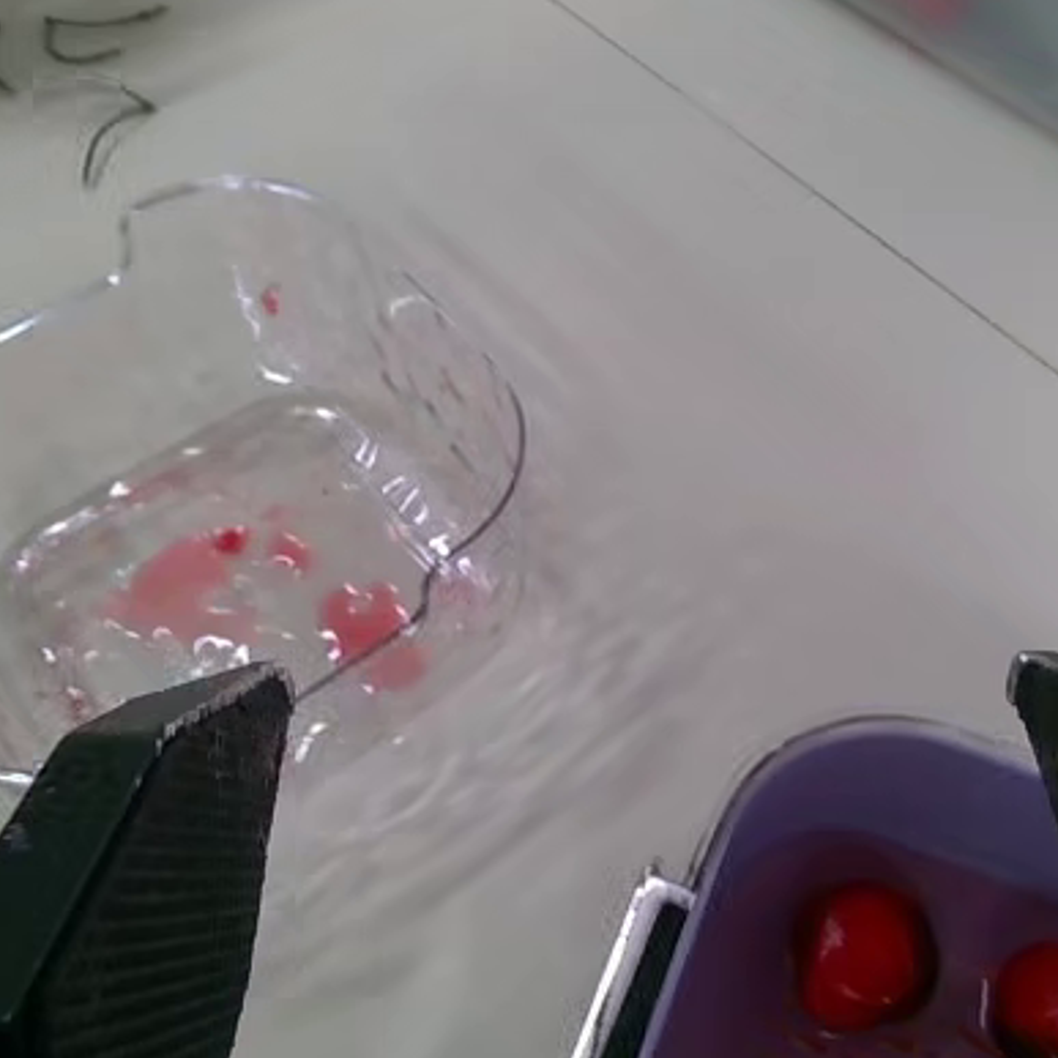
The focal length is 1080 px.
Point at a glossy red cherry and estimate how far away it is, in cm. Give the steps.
Position in the image: (865, 947)
Endpoints: (861, 884), (872, 1026)
Size in the image = √((872 − 861)² + (1026 − 884)²) = 142 px
True size ≈ 3.0 cm
Depth = focal length × true size / size in the image = 1080 × 3.0 / 142 = 22.8 cm
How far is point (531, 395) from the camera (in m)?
0.344
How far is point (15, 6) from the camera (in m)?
0.449
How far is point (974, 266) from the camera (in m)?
0.388
